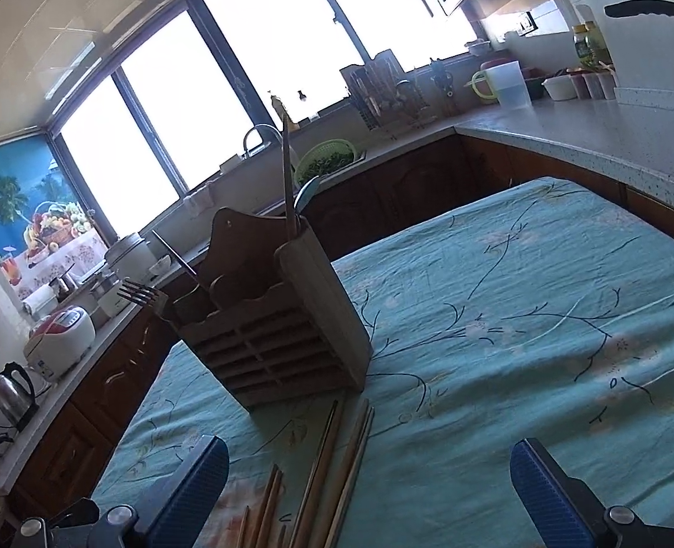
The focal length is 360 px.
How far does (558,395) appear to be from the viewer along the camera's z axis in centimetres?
17.7

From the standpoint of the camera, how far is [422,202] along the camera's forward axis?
1219mm

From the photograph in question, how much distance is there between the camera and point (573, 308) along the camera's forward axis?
232 millimetres

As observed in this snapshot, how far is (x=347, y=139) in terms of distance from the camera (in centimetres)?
158.9

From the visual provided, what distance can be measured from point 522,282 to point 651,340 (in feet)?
0.45

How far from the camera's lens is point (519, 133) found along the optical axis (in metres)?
0.59

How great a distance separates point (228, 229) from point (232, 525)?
0.802ft

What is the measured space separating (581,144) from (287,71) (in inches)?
64.16

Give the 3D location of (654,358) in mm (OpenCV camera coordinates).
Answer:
(194, 42, 153)

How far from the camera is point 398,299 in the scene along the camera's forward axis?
379 millimetres

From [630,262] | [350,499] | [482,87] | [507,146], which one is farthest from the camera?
[482,87]

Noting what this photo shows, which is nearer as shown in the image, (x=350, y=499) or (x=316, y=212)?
(x=350, y=499)

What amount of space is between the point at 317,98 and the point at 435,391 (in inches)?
69.44

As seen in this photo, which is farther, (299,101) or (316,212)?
(299,101)

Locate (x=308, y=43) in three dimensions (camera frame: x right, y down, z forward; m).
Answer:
(-0.168, -1.197, 1.587)

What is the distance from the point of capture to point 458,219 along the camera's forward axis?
1.564ft

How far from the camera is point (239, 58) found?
64.00 inches

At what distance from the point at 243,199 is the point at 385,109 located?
797mm

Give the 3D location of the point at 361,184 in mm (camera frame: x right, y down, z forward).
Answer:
(80, -310, 1223)

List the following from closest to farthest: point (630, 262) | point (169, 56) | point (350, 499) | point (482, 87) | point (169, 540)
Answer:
1. point (169, 540)
2. point (350, 499)
3. point (630, 262)
4. point (482, 87)
5. point (169, 56)

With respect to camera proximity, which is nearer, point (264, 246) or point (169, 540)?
point (169, 540)

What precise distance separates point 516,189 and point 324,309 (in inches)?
14.63

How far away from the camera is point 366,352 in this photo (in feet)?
1.02
